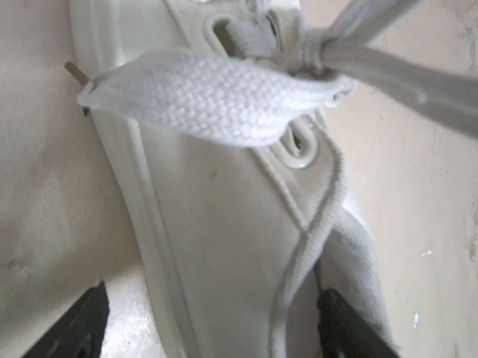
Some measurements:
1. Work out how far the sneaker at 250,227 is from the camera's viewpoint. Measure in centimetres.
7.9cm
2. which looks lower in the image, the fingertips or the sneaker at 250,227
the fingertips
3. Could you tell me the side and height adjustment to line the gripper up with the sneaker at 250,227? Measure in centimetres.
1.1cm to the right / 3.3cm up
